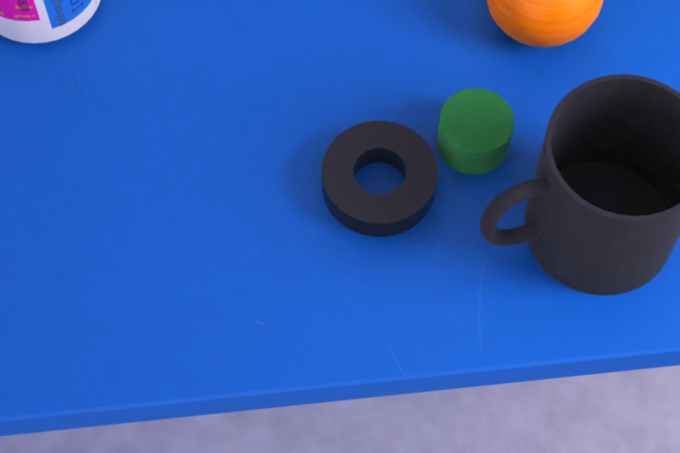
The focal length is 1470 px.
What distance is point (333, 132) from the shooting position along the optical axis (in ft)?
3.028

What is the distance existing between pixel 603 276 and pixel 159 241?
265 millimetres

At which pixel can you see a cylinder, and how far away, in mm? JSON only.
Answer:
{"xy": [474, 131], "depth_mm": 890}

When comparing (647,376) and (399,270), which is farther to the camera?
(647,376)

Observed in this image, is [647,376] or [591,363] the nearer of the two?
[591,363]

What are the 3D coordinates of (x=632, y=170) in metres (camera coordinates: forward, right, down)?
(0.906, 0.181, -0.034)

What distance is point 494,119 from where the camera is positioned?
0.893 m

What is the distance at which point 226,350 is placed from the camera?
86.0cm

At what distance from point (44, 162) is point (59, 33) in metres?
0.088

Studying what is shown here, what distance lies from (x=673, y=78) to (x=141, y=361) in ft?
1.251

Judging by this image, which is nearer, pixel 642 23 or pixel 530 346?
pixel 530 346

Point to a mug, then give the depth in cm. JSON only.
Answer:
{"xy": [612, 172], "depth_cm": 90.7}

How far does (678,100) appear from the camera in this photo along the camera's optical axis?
817 millimetres

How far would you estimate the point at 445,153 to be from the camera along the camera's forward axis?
0.904m

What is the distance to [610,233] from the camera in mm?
800

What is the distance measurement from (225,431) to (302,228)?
3.158ft

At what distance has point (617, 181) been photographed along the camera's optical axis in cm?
90.4

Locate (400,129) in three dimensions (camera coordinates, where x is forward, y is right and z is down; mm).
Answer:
(902, 37, -59)

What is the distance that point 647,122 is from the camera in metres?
0.854
